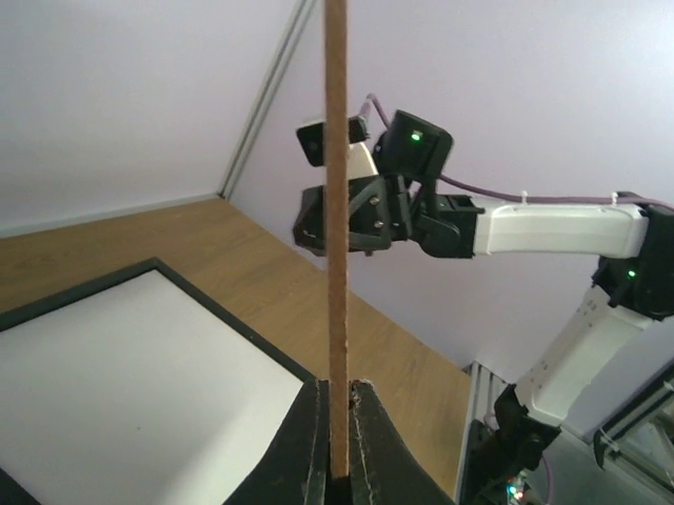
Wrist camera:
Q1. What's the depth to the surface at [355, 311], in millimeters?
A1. I'd say 861 mm.

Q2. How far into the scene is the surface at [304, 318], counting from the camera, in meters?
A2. I'd estimate 0.751 m.

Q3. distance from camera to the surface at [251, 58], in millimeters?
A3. 838 mm or so.

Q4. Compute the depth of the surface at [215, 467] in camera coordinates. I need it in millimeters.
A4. 426 mm.

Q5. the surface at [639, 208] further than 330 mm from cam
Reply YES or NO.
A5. YES.

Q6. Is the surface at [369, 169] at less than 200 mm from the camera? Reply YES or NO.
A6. NO.

